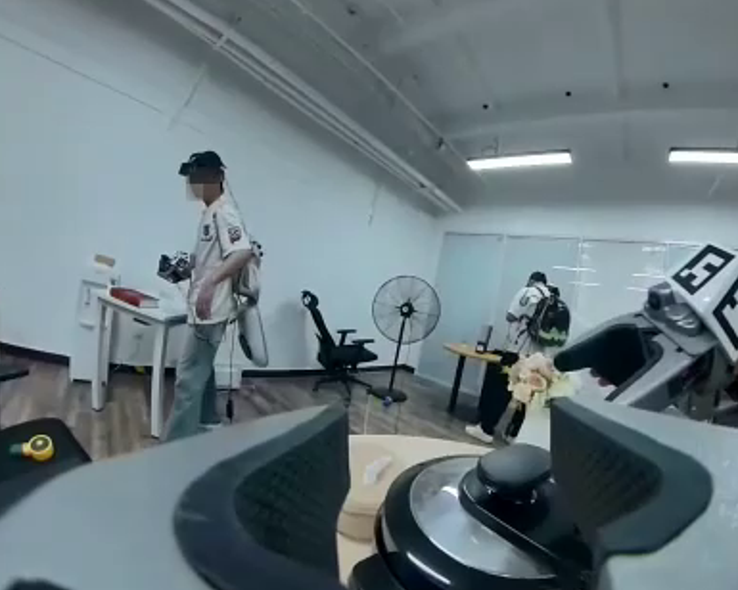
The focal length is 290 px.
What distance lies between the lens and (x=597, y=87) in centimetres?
196.9

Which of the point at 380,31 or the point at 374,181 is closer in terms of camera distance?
the point at 380,31

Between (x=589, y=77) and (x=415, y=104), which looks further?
(x=415, y=104)

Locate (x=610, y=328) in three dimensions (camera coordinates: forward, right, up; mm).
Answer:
(224, 237, -41)

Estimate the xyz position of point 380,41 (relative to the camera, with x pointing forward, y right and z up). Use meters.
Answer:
(2.541, -0.047, 2.769)

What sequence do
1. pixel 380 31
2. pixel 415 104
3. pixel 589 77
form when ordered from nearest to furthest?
pixel 589 77 → pixel 380 31 → pixel 415 104

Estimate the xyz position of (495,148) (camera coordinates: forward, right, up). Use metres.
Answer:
(3.473, 1.703, 2.087)

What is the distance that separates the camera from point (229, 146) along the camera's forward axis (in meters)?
2.574

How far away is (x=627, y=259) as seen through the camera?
2.612 metres

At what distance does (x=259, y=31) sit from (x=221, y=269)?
2.620 metres

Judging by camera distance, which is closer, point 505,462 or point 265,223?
point 505,462

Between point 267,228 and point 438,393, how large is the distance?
2.883 meters

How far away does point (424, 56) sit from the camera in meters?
2.623

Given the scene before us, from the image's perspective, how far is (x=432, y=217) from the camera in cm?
465.7

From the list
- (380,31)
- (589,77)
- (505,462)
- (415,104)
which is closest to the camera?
(505,462)

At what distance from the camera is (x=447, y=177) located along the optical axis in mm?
4336

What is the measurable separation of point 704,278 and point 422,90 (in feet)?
13.429

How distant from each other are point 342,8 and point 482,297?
13.175ft

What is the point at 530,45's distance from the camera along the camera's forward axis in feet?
6.293

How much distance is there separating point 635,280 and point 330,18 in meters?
4.685

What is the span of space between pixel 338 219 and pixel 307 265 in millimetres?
686

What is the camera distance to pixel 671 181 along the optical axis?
220.3cm

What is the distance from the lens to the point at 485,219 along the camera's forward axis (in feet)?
13.538
